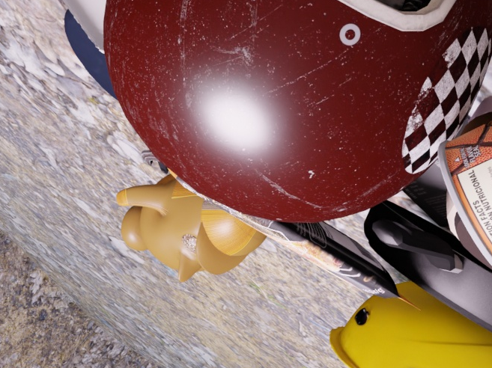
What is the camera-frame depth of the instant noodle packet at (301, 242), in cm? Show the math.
Edge pixels: (170, 171), (393, 297)
Physical size parallel to the image plane ~ 20.7 cm
Size in the image = sqrt((393 - 170)**2 + (297 - 171)**2) = 256 px
Focal length ~ 690 px
Distance from the camera = focal length * physical size / size in the image = 690 * 20.7 / 256 = 55.8 cm
